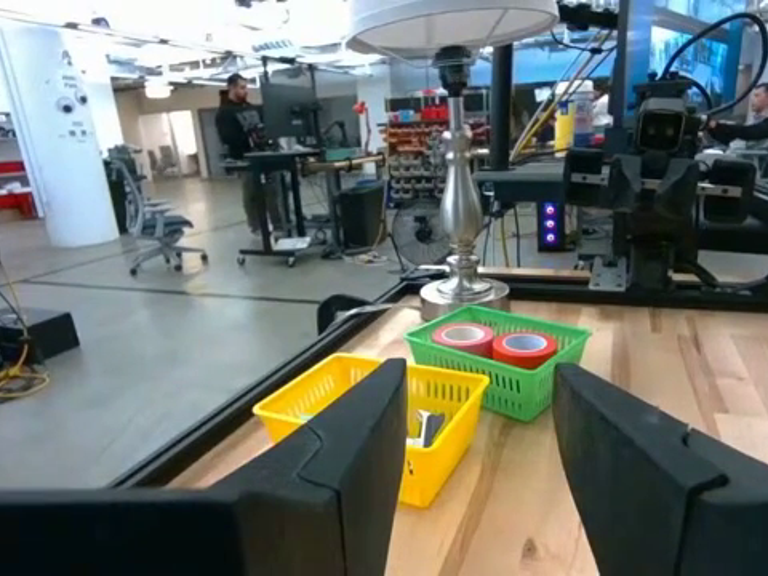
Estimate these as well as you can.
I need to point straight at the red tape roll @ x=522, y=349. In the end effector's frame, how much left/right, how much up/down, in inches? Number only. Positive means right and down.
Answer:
(2.9, 6.4)
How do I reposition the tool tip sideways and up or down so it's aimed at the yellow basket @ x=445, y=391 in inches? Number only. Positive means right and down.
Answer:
(0.0, 6.8)
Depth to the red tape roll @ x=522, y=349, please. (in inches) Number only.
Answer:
19.6
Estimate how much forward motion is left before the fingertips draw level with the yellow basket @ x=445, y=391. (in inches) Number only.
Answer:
11.6
